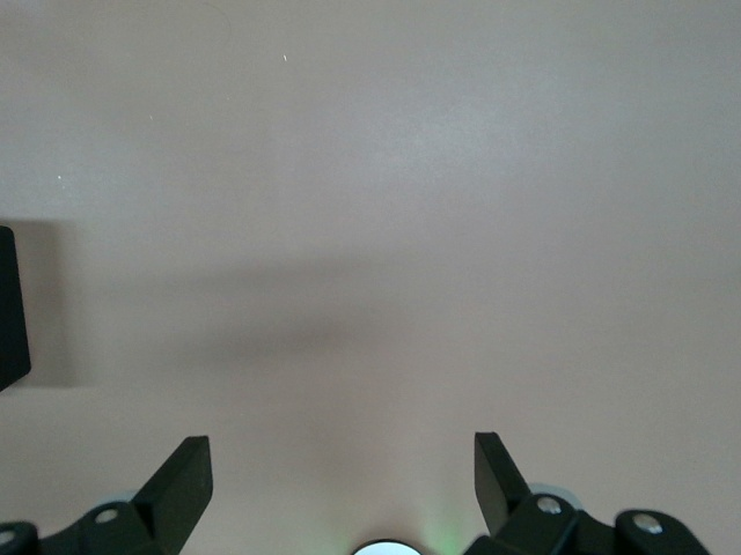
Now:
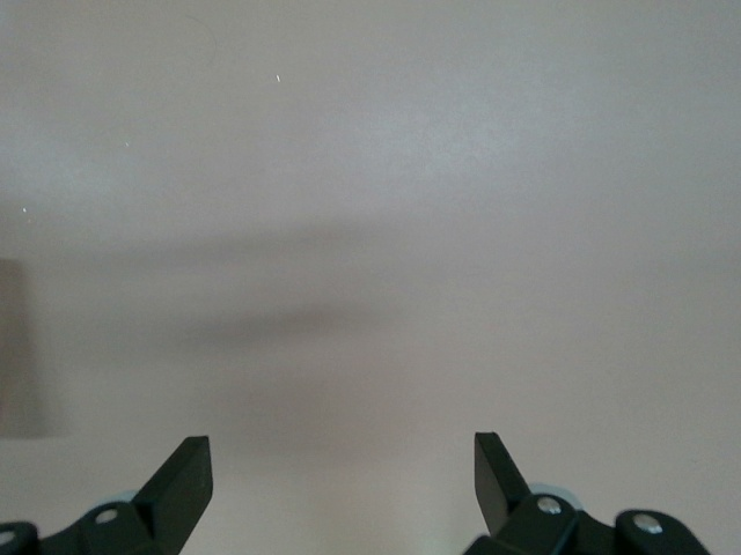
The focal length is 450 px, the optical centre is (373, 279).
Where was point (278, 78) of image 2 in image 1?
[286, 57]
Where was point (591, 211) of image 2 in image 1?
[565, 174]
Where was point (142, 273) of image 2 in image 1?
[164, 234]
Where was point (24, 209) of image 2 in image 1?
[60, 177]
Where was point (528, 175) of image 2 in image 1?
[508, 142]
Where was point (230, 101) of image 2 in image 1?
[244, 78]
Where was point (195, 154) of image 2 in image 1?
[212, 125]
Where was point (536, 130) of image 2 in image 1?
[515, 101]
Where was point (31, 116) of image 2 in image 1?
[69, 93]
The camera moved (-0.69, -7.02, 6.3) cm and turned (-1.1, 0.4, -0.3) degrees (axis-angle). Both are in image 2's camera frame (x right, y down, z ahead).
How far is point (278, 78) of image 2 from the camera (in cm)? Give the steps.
Match in image 1: (286, 57)
Lens distortion: small
With the camera's turn undone = (286, 57) rotated by (1.1, -0.4, 0.3) degrees = (283, 45)
Shift in y = 45 - 78 = -33 px
Pixels from centre = 45 - 279 = -234 px
Depth = (focal length · move down - pixels from centre · move ahead) / shift = (450 · (-7.02) - (-234) · 6.3) / (-33) = (-3159 - (-1474.2)) / (-33) = -1684.8 / (-33) = 51.1 cm
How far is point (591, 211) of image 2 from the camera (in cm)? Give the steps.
Match in image 1: (565, 174)
Lens distortion: small
With the camera's turn undone = (565, 174) rotated by (1.1, -0.4, 0.3) degrees = (563, 166)
Shift in y = 166 - 211 = -45 px
Pixels from centre = 166 - 279 = -113 px
Depth = (focal length · move down - pixels from centre · move ahead) / shift = (450 · (-7.02) - (-113) · 6.3) / (-45) = (-3159 - (-711.9)) / (-45) = -2447.1 / (-45) = 54.4 cm
